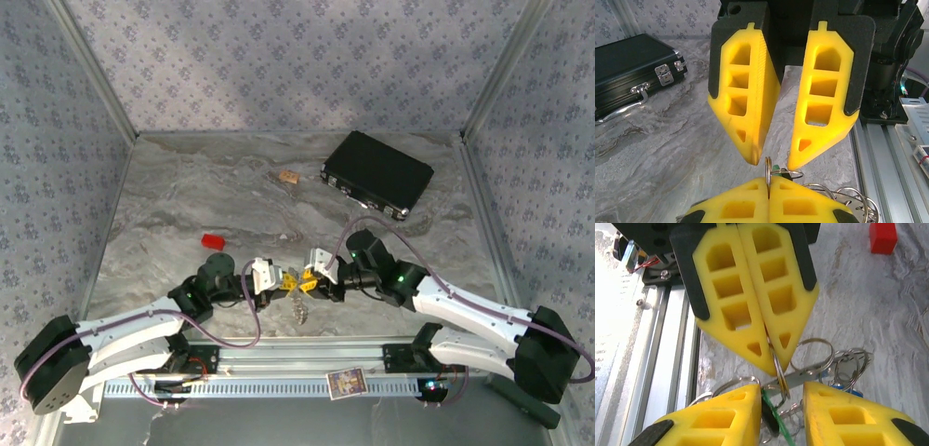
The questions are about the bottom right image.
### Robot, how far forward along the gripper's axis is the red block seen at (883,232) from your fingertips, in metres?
0.277 metres

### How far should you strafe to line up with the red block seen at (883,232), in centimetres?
14.8 centimetres to the right

